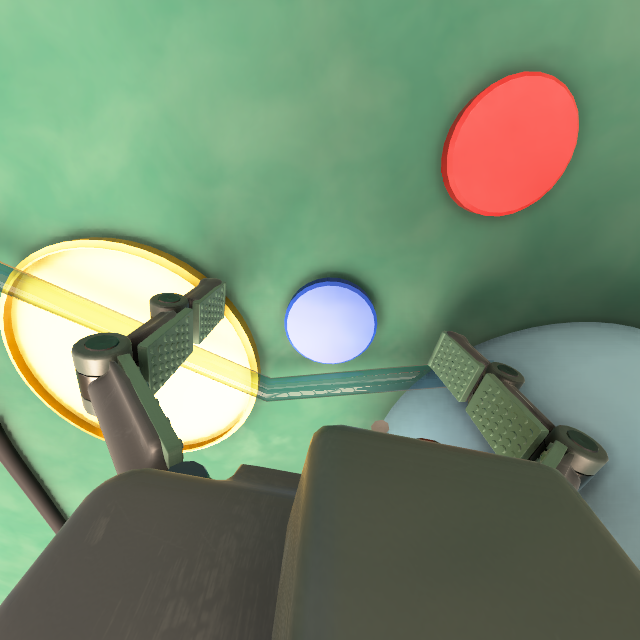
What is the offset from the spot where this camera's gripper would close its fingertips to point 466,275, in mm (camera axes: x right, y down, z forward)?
(79, -29, 0)

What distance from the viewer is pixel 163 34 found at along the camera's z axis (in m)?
0.128

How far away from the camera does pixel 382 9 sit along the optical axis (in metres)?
0.122

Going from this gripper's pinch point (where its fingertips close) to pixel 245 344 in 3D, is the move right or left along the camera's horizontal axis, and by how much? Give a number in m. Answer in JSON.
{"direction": "left", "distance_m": 0.061}

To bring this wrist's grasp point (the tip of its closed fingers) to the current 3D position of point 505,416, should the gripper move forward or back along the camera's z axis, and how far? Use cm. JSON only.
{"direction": "back", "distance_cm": 5.4}

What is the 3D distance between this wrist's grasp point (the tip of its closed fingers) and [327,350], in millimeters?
25

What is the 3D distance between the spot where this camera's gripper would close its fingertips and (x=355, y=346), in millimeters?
24

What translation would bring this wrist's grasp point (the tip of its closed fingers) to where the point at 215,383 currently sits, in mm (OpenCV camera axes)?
(-90, 46, 41)

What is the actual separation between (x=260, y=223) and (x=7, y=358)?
0.226 m

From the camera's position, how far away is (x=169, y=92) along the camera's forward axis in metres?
0.138

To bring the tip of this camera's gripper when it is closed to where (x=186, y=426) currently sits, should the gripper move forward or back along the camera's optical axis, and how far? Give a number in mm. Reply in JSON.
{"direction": "forward", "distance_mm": 62}

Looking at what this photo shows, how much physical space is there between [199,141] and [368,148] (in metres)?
0.088

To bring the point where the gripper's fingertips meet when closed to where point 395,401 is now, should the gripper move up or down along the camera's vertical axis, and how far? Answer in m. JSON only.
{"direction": "down", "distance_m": 0.061}

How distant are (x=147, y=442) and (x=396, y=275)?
0.150 metres

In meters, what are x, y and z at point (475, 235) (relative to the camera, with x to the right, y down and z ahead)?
(0.089, -0.049, 0.162)

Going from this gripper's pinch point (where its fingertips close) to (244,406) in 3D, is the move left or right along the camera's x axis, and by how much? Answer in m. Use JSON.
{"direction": "left", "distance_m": 0.070}

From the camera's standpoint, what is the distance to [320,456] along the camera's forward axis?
0.095ft

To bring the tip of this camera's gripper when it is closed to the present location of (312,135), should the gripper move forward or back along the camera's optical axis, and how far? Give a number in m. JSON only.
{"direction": "back", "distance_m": 0.029}

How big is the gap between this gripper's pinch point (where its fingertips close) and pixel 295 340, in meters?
0.032

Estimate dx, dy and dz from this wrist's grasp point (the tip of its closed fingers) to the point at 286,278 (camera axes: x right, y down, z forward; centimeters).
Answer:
(-3.2, -2.8, 0.5)
